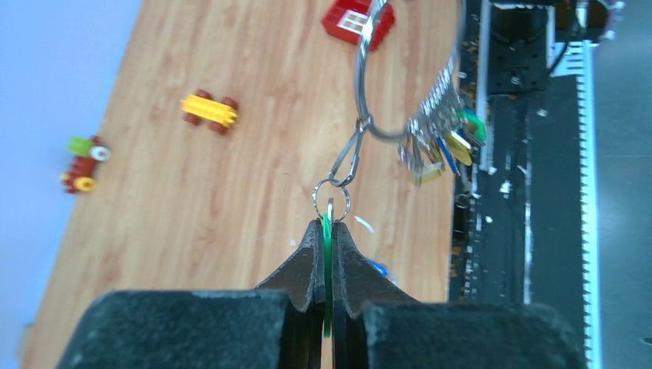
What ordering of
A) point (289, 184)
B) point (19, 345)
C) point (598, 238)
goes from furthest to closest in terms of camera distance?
point (19, 345), point (289, 184), point (598, 238)

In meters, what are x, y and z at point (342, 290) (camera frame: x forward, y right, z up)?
(0.076, 0.004, -0.024)

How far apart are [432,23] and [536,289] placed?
39.4 centimetres

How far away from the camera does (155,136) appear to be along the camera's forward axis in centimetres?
63.7

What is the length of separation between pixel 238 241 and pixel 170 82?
37.3 centimetres

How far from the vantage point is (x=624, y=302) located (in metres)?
0.330

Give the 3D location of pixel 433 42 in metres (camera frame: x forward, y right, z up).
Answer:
(0.492, 0.159, 0.210)

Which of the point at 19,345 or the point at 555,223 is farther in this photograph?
the point at 19,345

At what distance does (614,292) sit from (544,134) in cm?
18.7

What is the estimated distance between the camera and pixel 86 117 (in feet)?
2.269

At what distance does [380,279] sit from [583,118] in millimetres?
438

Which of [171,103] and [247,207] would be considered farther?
[171,103]

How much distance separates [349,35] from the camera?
20.88 inches

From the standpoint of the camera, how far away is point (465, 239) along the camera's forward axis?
40.8 cm

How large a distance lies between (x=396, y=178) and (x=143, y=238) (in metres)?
0.441

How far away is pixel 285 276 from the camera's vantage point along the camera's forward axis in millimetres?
85

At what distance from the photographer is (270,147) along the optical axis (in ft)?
1.763

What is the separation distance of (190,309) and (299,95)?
539mm

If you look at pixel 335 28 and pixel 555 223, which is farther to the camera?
pixel 335 28

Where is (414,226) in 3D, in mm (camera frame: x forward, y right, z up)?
(425, 114, -54)

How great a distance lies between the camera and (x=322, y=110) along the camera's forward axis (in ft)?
1.719

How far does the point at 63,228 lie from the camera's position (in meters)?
0.655

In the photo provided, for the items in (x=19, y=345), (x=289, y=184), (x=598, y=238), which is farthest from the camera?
(x=19, y=345)
